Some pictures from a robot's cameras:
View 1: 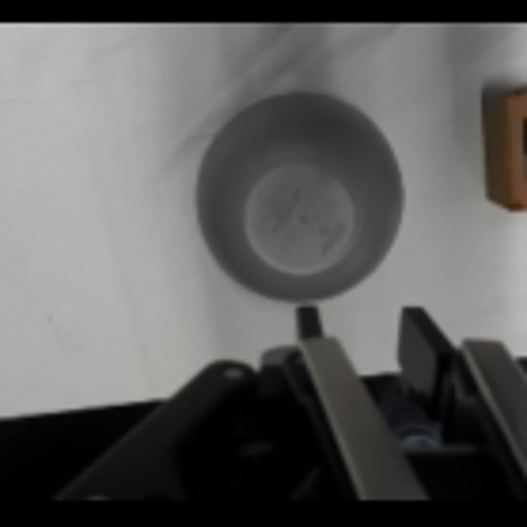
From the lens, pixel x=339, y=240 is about 357 millimetres away.
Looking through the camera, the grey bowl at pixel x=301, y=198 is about 339 millimetres away.
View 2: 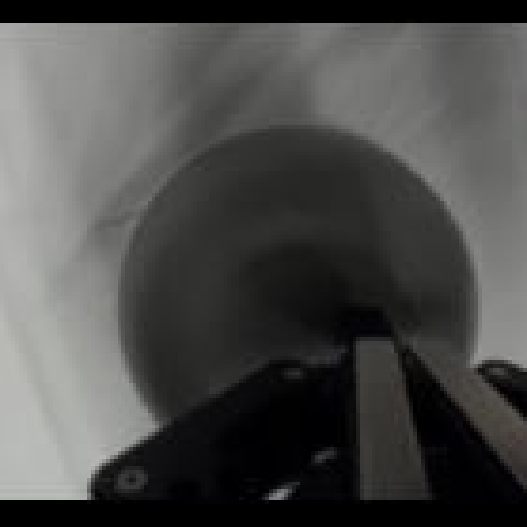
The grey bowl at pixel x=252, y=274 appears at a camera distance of 167 millimetres.
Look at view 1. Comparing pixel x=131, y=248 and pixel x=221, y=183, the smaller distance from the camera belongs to pixel x=221, y=183.
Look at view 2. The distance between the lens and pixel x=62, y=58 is 210 millimetres.
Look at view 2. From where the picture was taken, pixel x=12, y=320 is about 232 millimetres away.
